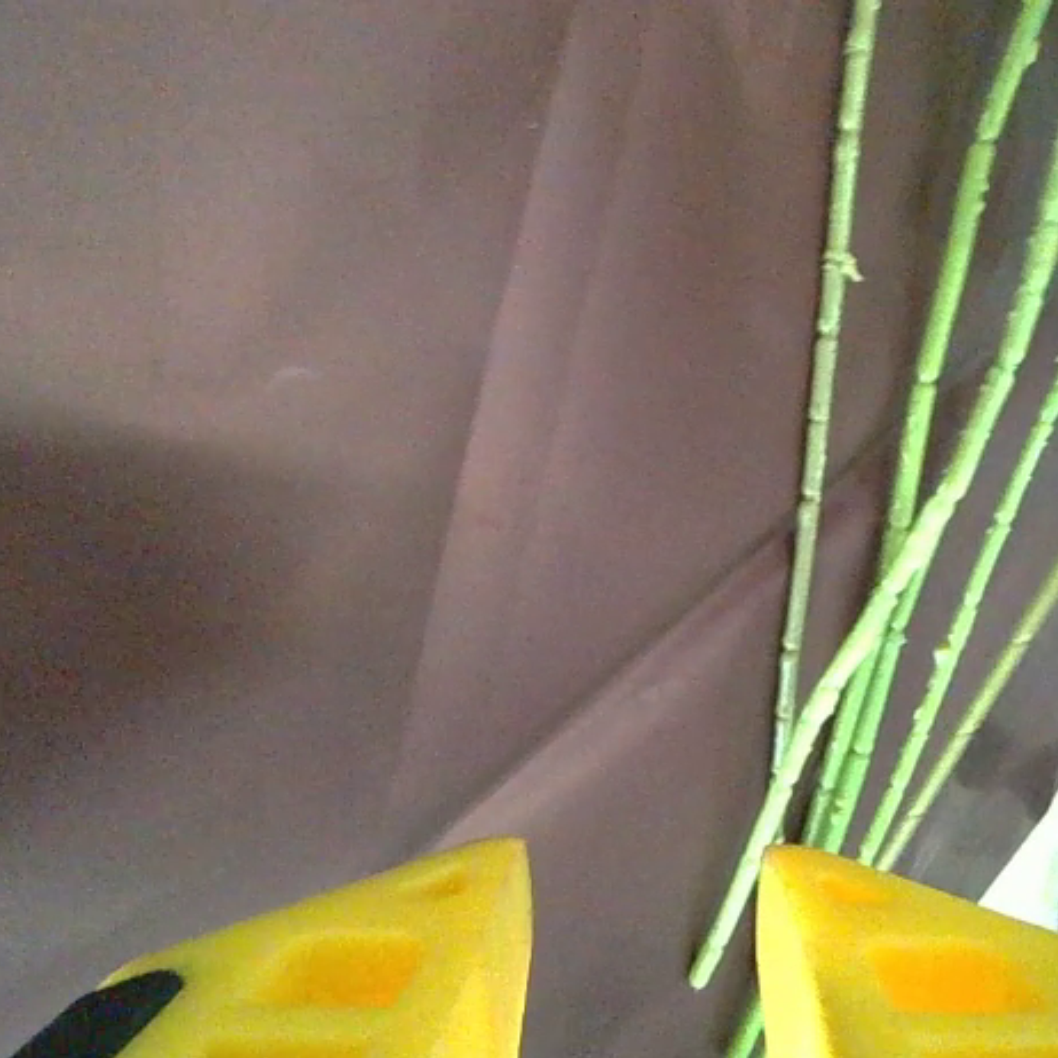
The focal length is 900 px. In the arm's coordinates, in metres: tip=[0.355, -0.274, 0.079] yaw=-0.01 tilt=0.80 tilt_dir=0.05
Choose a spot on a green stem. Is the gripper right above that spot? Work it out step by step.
Green stem: at (841, 269)
Going straight down, the gripper lands at: (350, 669)
Gap right in the picture ≈ 0.108 m
Gap up in the picture ≈ 0.050 m
Picture right, in the arm's axes = (cos(yaw), sin(yaw)) = (cos(-0.01), sin(-0.01)) = (1.000, -0.010)
Picture up, in the arm's axes = (-sin(yaw), cos(yaw)) = (0.010, 1.000)
Move = gap right × picture right + gap up × picture up = 0.108 × (1.000, -0.010) + 0.050 × (0.010, 1.000) = (0.108, 0.049) m
Goal = tip + move = (0.355, -0.274) + (0.108, 0.049) = (0.463, -0.225) m
Distance to move = √(0.108² + 0.049²) = 0.119 m
Lined up (within 0.02 m)? 0.119 ≥ 0.02, so no
